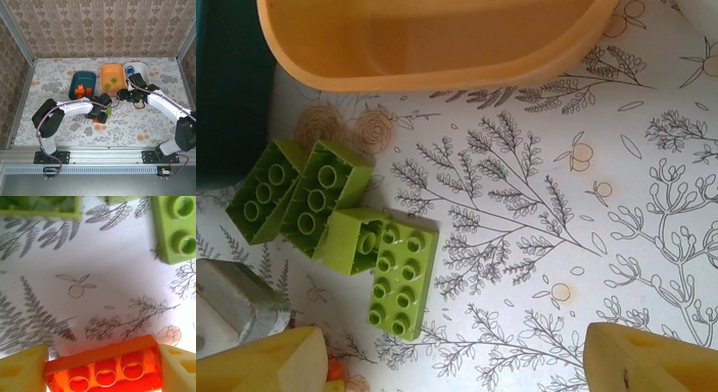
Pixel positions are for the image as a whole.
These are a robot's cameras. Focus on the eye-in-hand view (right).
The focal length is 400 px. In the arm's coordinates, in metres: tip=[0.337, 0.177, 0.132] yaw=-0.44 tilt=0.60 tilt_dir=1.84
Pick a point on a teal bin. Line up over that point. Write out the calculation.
Teal bin: at (227, 79)
Spot straight below the gripper: (548, 262)
Error right in the picture ≈ -0.169 m
Error up in the picture ≈ 0.102 m
Picture right, in the arm's axes = (cos(yaw), sin(yaw)) = (cos(-0.44), sin(-0.44)) = (0.905, -0.426)
Picture up, in the arm's axes = (-sin(yaw), cos(yaw)) = (0.426, 0.905)
Move = error right × picture right + error up × picture up = -0.169 × (0.905, -0.426) + 0.102 × (0.426, 0.905) = (-0.109, 0.164) m
Target = tip + move = (0.337, 0.177) + (-0.109, 0.164) = (0.228, 0.341) m
Distance to move = √((-0.109)² + 0.164²) = 0.197 m
Lined up already (within 0.02 m)? 0.197 ≥ 0.02, so no
